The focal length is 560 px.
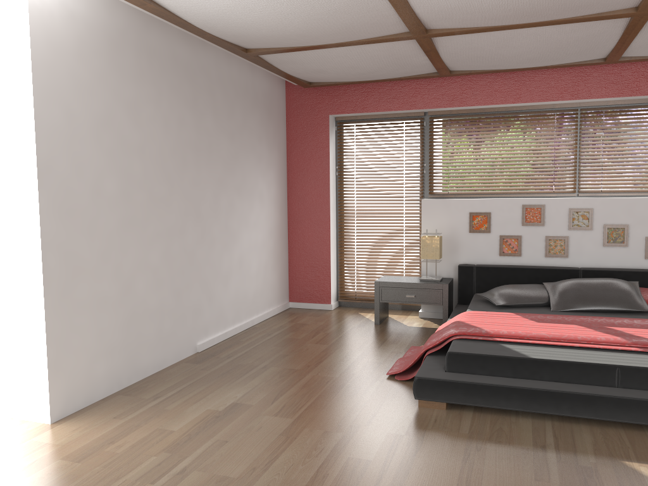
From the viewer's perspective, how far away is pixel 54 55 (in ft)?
10.2

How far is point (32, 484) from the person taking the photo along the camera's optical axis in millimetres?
2460

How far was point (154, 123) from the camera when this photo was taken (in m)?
3.95

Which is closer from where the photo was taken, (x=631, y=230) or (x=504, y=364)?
(x=504, y=364)

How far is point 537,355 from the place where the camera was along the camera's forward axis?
3.26m

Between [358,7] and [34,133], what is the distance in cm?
194

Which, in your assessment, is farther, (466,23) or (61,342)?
(466,23)

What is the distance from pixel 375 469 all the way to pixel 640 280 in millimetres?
3478

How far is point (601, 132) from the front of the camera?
5.27 meters

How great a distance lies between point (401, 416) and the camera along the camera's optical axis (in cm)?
317

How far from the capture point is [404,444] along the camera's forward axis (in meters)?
2.81

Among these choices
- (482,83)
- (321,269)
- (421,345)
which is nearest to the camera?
(421,345)

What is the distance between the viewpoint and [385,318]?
5657 millimetres

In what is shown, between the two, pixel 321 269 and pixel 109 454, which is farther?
pixel 321 269

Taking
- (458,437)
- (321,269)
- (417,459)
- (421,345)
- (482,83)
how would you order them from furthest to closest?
(321,269) > (482,83) > (421,345) > (458,437) > (417,459)

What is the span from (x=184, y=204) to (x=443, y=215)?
258 centimetres

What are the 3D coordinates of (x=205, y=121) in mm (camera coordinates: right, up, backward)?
(-968, 988, -4577)

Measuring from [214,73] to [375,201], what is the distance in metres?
2.22

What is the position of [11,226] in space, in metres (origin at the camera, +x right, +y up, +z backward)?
(-1.72, 0.09, -3.09)

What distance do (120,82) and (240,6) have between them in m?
0.96

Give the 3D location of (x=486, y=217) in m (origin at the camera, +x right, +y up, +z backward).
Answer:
(1.57, 0.25, -5.42)

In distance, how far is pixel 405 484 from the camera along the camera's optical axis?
2425 millimetres

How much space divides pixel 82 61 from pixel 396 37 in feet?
6.86
